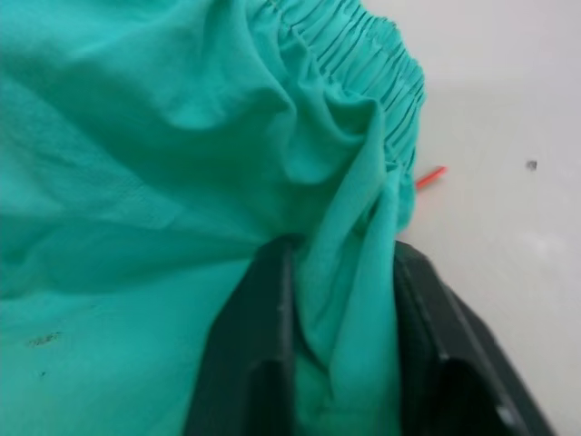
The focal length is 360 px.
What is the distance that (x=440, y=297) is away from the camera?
0.063m

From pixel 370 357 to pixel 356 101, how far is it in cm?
5.6

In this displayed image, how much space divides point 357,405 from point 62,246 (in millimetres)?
77

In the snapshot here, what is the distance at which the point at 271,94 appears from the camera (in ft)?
0.258

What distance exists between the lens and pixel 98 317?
0.091 m

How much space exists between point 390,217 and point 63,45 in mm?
75

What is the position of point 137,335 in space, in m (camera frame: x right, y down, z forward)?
(-0.039, 0.030, 0.089)

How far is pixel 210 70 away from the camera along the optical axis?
79mm

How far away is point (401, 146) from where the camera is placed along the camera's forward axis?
9.1 centimetres

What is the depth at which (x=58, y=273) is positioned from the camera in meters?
0.091

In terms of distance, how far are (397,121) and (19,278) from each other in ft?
0.342

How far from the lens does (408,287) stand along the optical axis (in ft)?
0.216

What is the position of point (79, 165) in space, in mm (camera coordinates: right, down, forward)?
(-47, -11, 79)

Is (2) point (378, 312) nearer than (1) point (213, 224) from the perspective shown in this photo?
Yes

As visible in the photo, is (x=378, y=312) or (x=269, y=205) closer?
(x=378, y=312)

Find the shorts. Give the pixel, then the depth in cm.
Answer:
[162,153], 8.2 cm

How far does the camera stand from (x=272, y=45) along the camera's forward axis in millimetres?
83
